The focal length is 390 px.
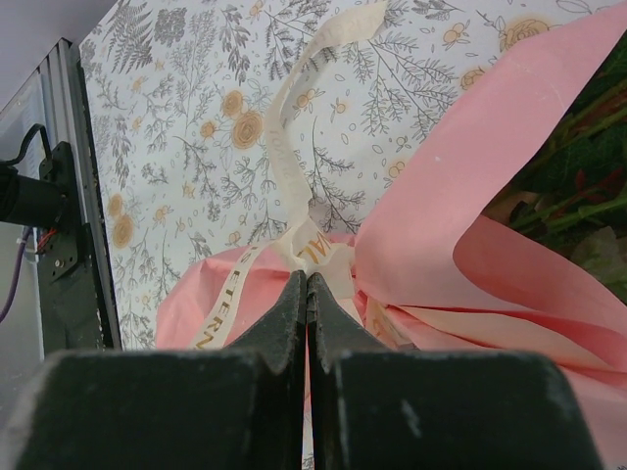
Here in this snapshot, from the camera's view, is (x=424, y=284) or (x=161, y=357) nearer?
(x=161, y=357)

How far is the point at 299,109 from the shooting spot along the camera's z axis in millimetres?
347

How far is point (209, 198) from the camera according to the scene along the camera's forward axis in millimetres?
386

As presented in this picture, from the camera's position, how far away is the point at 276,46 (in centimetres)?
37.5

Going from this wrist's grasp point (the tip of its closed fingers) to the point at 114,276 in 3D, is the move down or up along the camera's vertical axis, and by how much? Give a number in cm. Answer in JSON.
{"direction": "down", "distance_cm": 2.9}

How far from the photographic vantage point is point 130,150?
18.59 inches

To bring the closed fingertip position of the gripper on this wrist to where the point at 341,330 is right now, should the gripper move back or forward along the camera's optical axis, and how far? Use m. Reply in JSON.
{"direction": "back", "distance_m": 0.060}

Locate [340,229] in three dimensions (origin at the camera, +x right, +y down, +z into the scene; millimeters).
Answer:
(22, -5, 303)

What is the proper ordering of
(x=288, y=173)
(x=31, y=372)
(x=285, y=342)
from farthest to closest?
1. (x=31, y=372)
2. (x=288, y=173)
3. (x=285, y=342)

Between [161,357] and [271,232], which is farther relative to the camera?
[271,232]

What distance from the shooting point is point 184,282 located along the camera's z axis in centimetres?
27.7

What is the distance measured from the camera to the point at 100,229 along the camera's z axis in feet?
1.571

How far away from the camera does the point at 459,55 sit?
27.8 cm

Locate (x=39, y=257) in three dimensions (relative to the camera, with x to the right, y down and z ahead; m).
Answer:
(-0.378, 0.029, 0.527)

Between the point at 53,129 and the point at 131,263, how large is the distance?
1.040 ft

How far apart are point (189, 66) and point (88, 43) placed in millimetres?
262

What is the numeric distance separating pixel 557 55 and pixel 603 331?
108mm

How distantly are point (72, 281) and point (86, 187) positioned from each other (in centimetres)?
12.5

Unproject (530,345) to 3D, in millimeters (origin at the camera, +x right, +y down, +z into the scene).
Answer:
(84, 42, 146)

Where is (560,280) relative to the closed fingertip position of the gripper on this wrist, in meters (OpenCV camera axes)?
(0.101, 0.000, 0.001)

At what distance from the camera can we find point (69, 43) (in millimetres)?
631

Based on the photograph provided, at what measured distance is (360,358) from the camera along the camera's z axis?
1.33 inches

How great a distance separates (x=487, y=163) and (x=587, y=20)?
0.282ft

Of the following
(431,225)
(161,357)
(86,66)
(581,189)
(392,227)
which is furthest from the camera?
(86,66)

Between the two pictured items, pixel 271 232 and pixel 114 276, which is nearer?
pixel 271 232

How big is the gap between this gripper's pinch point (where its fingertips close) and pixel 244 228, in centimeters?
21.5

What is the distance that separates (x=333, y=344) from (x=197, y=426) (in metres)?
0.053
